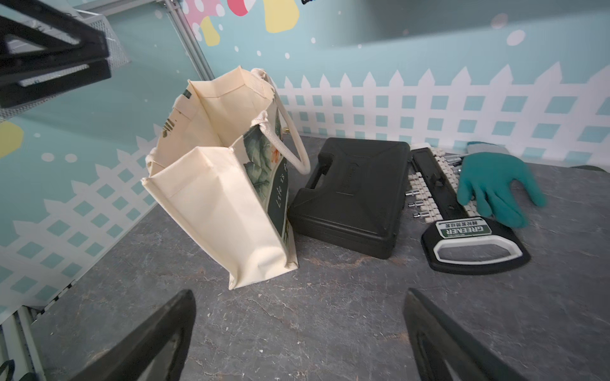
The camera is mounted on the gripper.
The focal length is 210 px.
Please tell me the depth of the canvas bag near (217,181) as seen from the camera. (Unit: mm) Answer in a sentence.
From the lens, the canvas bag near (217,181) is about 276 millimetres away.
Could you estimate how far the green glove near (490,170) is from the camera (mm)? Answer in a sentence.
The green glove near (490,170) sits 392 millimetres from the camera.
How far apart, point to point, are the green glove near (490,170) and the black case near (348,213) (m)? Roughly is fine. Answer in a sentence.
From the green glove near (490,170) to the black case near (348,213) it is 0.28 metres.
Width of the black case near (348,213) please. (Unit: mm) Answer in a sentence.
The span of the black case near (348,213) from edge to edge is 192 millimetres.
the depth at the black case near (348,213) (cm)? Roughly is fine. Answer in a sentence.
From the viewpoint of this photo, the black case near (348,213) is 36 centimetres away.
